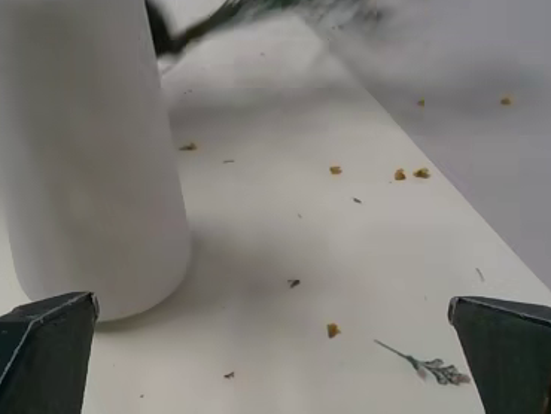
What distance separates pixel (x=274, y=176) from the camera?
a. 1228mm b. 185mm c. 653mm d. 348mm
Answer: d
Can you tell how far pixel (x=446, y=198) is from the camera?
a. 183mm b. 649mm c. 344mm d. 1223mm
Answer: c
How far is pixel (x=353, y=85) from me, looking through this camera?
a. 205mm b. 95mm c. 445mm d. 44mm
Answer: c
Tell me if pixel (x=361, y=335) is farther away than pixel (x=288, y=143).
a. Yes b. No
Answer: b
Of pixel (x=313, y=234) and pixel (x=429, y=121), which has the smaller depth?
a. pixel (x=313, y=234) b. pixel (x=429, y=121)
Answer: a
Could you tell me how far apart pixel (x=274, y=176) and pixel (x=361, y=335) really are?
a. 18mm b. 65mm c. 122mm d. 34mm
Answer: c
